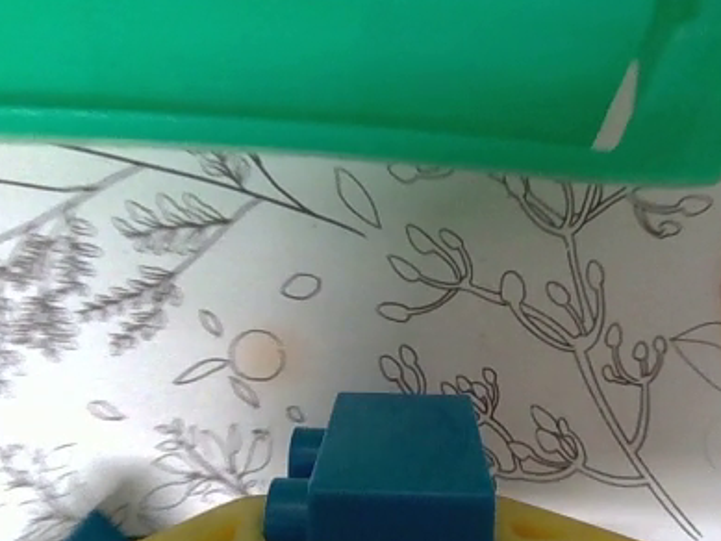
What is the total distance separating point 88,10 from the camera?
75 mm

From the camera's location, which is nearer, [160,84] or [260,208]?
[160,84]

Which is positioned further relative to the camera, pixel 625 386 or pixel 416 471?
pixel 625 386

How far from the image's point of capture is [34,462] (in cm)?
12.5

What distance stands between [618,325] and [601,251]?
0.013 metres

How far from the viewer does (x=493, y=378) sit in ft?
0.397

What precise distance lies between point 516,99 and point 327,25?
0.023 meters

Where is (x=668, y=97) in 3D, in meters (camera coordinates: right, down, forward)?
(0.033, -0.019, 0.077)

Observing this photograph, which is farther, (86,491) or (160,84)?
(86,491)

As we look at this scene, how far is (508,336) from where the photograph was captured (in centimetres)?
12.0

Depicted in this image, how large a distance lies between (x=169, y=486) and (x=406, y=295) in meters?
0.052

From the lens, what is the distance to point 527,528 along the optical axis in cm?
8.1

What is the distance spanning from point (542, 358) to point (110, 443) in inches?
2.93

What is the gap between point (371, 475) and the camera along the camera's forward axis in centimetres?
7.9

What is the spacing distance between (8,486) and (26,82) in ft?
0.251

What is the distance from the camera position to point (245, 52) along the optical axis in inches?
3.09

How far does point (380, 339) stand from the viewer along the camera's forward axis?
121 millimetres

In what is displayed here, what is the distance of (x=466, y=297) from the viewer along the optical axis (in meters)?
0.120

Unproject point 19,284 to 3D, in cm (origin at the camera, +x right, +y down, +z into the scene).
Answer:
(-5.7, 0.2, 12.2)

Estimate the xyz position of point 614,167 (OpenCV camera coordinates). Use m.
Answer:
(0.031, -0.012, 0.087)

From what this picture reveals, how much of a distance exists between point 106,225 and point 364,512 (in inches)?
2.74
